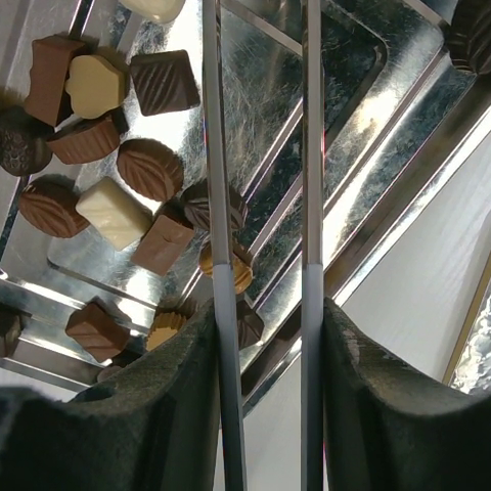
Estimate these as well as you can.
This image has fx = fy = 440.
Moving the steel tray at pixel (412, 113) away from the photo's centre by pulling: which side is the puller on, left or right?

right

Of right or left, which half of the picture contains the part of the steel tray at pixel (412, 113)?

right

